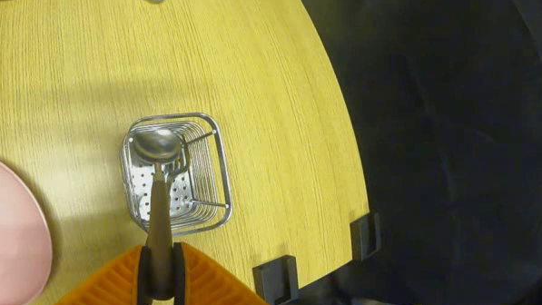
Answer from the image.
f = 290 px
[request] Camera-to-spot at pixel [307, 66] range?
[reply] Approx. 17.9 inches
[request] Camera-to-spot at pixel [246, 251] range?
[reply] Approx. 13.4 inches
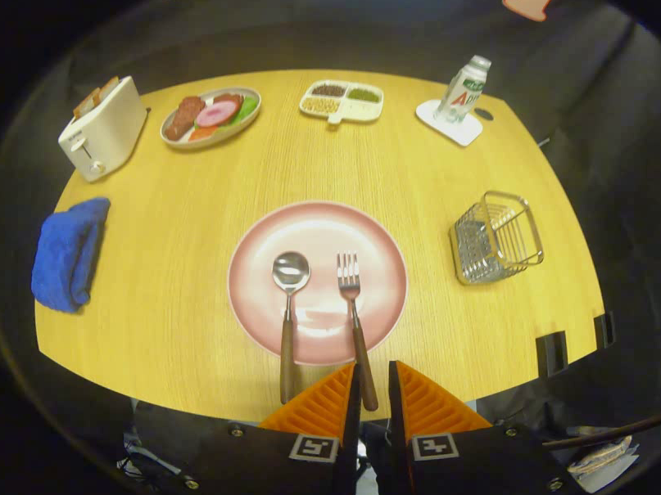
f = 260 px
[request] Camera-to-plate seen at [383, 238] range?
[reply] Approx. 12.4 inches
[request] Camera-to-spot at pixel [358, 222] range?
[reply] Approx. 12.7 inches
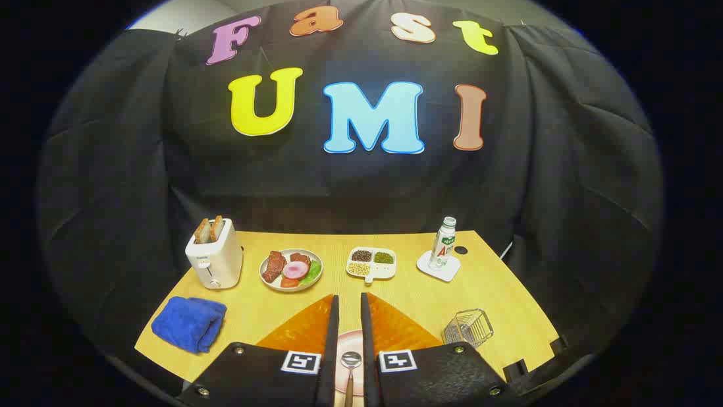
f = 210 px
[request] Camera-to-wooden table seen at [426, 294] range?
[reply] Approx. 21.1 inches
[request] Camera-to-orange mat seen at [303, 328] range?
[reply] Approx. 3.6 inches
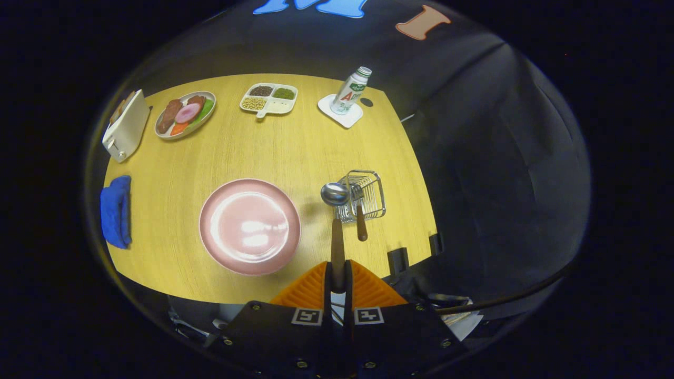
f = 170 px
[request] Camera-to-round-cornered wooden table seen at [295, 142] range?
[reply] Approx. 15.8 inches
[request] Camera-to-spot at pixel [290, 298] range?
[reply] Approx. 3.1 inches
